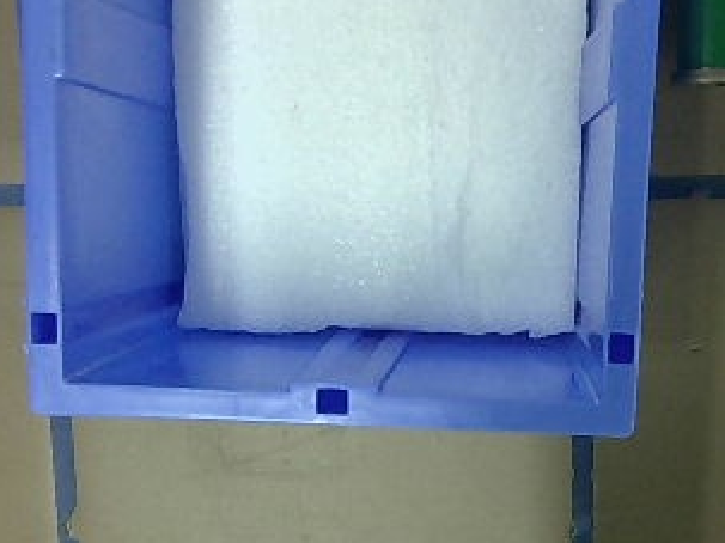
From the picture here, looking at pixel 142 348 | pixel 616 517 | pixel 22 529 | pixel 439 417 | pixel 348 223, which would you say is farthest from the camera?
pixel 22 529

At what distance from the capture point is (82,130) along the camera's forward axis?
398 mm

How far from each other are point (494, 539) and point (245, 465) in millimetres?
121

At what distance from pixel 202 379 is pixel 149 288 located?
0.08 meters

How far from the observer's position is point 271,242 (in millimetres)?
472

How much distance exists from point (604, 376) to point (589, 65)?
0.14m

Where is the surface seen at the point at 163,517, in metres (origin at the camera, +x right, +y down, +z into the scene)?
(-0.093, 0.116, 0.526)

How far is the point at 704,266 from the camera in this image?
1.600ft

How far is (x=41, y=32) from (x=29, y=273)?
77 millimetres

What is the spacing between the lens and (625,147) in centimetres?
35.5

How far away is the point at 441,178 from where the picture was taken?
0.46 metres

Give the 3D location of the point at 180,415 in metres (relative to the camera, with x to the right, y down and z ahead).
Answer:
(-0.060, 0.048, 0.374)

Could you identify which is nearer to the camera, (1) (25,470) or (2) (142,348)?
(2) (142,348)

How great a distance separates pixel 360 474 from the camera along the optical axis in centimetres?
51.4

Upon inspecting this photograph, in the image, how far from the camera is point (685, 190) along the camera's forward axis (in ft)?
1.59

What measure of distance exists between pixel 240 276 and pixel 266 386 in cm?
10.2

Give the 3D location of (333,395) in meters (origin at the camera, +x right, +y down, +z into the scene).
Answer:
(-0.010, 0.041, 0.370)

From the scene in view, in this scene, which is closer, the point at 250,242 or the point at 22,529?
the point at 250,242

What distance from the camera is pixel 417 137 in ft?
1.52

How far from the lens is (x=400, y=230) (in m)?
0.47

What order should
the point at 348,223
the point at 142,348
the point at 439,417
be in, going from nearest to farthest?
1. the point at 439,417
2. the point at 142,348
3. the point at 348,223

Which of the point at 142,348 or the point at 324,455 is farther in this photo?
the point at 324,455
